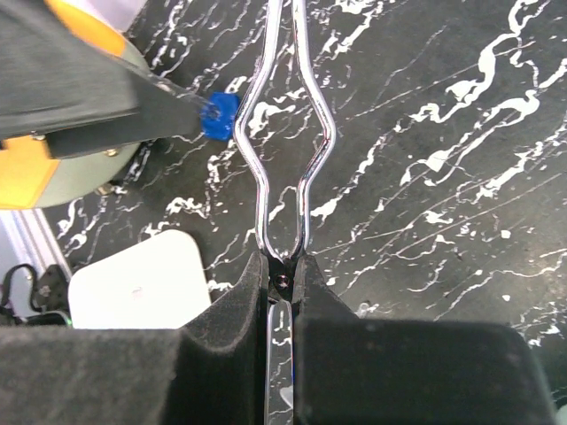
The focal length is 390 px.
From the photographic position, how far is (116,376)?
3.2cm

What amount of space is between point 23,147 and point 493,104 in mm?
428

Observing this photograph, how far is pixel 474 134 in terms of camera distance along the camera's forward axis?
303 mm

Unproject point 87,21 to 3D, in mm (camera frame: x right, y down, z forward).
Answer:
(-180, -176, 363)

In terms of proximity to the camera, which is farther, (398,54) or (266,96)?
(266,96)

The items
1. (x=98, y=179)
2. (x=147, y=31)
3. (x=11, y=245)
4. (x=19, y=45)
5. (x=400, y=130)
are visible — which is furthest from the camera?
(x=11, y=245)

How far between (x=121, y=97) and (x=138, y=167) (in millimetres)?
420

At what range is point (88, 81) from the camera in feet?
0.344

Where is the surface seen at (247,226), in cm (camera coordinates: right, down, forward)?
(-3.7, 1.5, 41.0)

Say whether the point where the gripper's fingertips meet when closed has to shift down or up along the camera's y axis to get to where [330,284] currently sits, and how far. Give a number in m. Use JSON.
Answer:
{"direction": "down", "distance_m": 0.049}

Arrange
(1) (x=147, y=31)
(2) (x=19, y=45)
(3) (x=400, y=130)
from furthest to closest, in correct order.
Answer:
(1) (x=147, y=31) → (3) (x=400, y=130) → (2) (x=19, y=45)

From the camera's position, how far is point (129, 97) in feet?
0.352

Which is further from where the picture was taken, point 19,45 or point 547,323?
point 547,323

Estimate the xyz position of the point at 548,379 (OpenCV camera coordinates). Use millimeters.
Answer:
(194, 122, 266)

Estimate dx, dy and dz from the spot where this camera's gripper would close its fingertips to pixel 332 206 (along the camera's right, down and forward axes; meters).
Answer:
(0.046, -0.024, 0.212)

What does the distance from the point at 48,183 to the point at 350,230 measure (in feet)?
1.083

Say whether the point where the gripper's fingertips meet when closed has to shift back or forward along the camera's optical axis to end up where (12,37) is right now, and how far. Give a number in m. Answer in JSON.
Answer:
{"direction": "back", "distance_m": 0.048}

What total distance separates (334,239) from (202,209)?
6.51 inches

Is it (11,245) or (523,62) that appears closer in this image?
(523,62)

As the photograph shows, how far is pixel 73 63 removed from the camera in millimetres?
104

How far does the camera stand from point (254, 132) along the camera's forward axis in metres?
0.413

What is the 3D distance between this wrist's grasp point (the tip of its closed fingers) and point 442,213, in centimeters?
20.9

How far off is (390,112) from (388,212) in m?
0.091

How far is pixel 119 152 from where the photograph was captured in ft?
1.489

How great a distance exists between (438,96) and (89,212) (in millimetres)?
470

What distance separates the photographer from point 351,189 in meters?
0.354

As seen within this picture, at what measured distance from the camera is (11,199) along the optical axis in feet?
1.374
